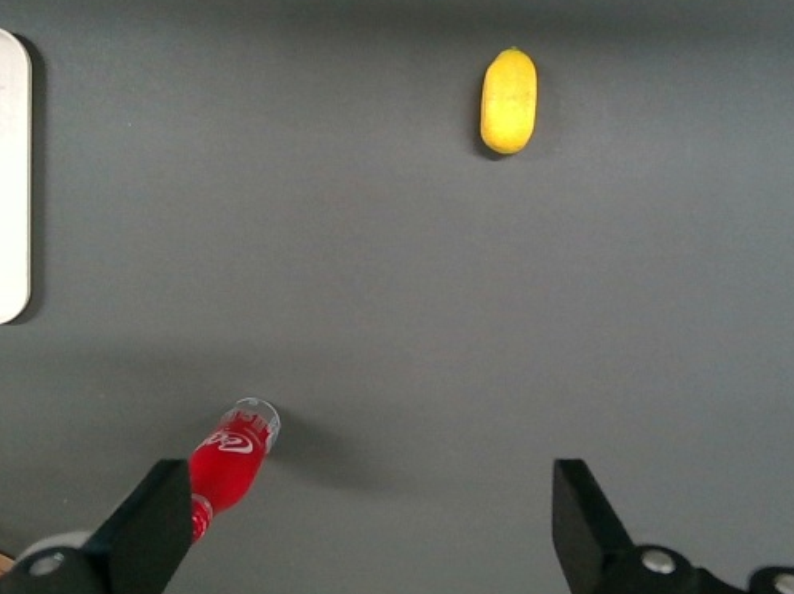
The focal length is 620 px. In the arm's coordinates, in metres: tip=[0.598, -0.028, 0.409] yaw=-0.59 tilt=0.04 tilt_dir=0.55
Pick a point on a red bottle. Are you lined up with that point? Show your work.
Red bottle: at (229, 462)
Spot straight below the gripper: (389, 274)
Offset right in the image ≈ -0.125 m
Offset up in the image ≈ -0.128 m
Image right, in the arm's axes = (cos(yaw), sin(yaw)) = (cos(-0.59), sin(-0.59)) = (0.831, -0.556)
Image up, in the arm's axes = (-sin(yaw), cos(yaw)) = (0.556, 0.831)
Move = offset right × image right + offset up × image up = -0.125 × (0.831, -0.556) + (-0.128) × (0.556, 0.831) = (-0.175, -0.037) m
Target = tip + move = (0.598, -0.028) + (-0.175, -0.037) = (0.423, -0.065) m
Distance to move = √((-0.175)² + (-0.037)²) = 0.179 m
Lined up (within 0.02 m)? 0.179 ≥ 0.02, so no
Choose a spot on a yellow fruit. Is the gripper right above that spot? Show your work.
Yellow fruit: at (508, 101)
Spot straight below the gripper: (389, 274)
Offset right in the image ≈ 0.105 m
Offset up in the image ≈ 0.151 m
Image right, in the arm's axes = (cos(yaw), sin(yaw)) = (cos(-0.59), sin(-0.59)) = (0.831, -0.556)
Image up, in the arm's axes = (-sin(yaw), cos(yaw)) = (0.556, 0.831)
Move = offset right × image right + offset up × image up = 0.105 × (0.831, -0.556) + 0.151 × (0.556, 0.831) = (0.171, 0.067) m
Target = tip + move = (0.598, -0.028) + (0.171, 0.067) = (0.769, 0.039) m
Distance to move = √(0.171² + 0.067²) = 0.184 m
Lined up (within 0.02 m)? 0.184 ≥ 0.02, so no
